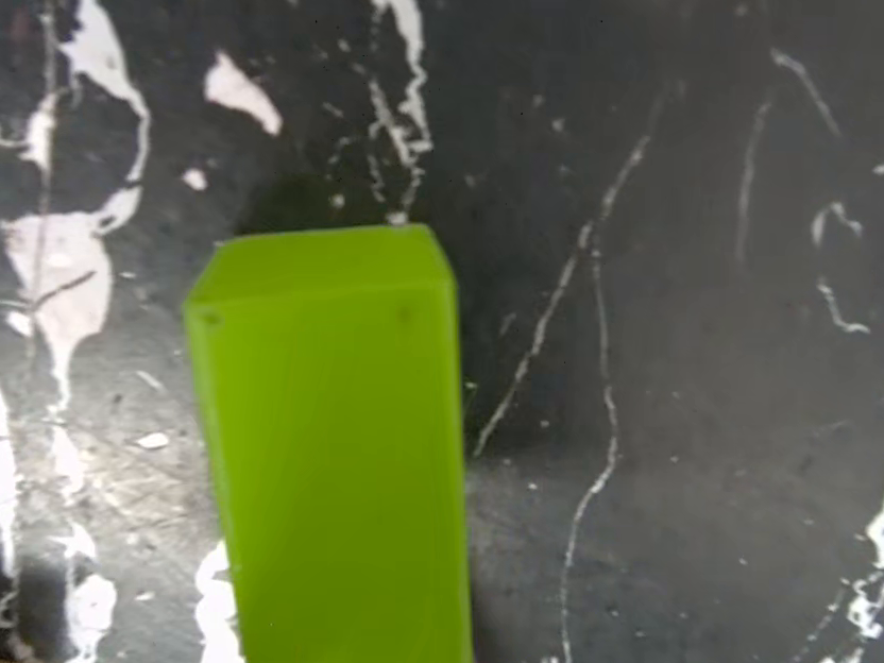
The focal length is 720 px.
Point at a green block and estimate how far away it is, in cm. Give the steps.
Pixel: (317, 311)
Endpoints: (217, 503), (462, 475)
Span in pixels = √((462 - 217)² + (503 - 475)²) = 247 px
Real span ≈ 2.8 cm
Distance from the camera = focal length × real span / span in pixels = 720 × 2.8 / 247 = 8.2 cm
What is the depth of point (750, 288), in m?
0.117
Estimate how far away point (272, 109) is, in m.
0.099
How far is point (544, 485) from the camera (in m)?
0.123
